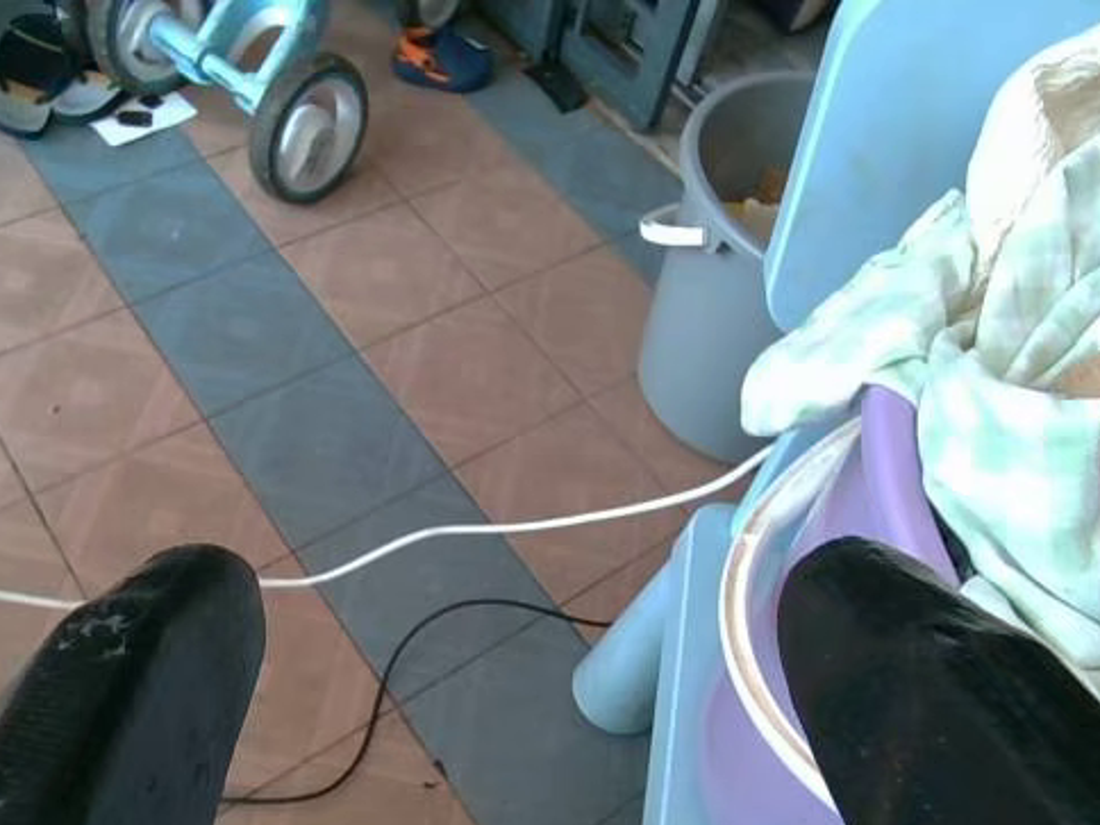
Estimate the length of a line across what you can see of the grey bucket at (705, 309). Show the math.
Actual span ≈ 36.6 cm
Endpoints: (687, 441), (737, 81)
Apparent span = √((737 - 687)² + (441 - 81)²) = 363 px
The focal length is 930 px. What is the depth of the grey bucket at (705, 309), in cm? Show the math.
Depth = focal length · actual span / apparent span = 930 · 36.6 / 363 = 93.8 cm
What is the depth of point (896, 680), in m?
0.077
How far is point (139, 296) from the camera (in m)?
1.070
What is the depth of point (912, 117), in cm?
40.1
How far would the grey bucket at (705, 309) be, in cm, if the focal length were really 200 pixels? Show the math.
Depth = focal length · actual span / apparent span = 200 · 36.6 / 363 = 20.2 cm
